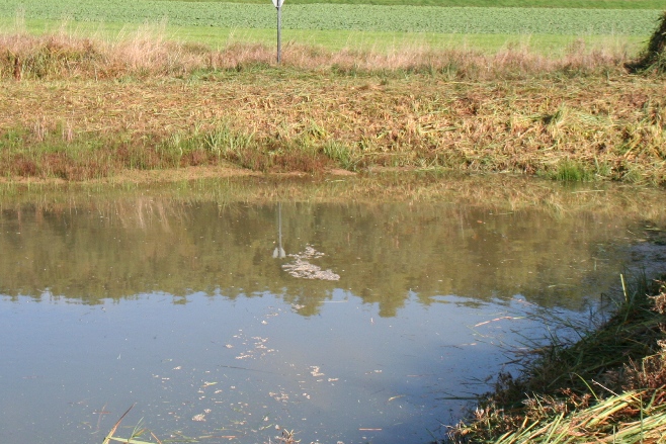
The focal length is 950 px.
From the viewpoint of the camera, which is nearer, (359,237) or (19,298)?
(19,298)

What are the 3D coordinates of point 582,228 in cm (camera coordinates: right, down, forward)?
(267, 6, 1024)

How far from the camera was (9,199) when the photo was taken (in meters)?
11.1

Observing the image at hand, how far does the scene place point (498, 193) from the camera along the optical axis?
469 inches

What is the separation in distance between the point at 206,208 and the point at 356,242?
2.17m

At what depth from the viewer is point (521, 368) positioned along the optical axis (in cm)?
632

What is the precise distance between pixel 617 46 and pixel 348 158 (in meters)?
8.65

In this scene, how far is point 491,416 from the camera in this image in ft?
16.7

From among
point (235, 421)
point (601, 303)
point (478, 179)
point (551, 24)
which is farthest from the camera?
point (551, 24)

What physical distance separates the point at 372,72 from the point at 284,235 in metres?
8.14

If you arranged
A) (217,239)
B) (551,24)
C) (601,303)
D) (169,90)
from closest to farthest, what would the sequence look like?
(601,303) < (217,239) < (169,90) < (551,24)

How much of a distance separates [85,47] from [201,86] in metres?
3.31

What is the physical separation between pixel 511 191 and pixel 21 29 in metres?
11.8

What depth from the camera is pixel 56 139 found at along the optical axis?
13.3 m

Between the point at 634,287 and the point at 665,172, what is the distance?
18.4 ft

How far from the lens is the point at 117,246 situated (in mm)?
9234

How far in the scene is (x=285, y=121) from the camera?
1405cm

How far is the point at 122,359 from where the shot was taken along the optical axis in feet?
21.1

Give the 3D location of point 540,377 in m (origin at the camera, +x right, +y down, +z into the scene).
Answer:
(1.24, 0.93, 5.74)

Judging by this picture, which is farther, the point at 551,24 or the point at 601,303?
the point at 551,24

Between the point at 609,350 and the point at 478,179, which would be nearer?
the point at 609,350

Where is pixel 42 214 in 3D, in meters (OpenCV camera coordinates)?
(-3.19, -0.08, 10.43)

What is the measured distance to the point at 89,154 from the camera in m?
12.9
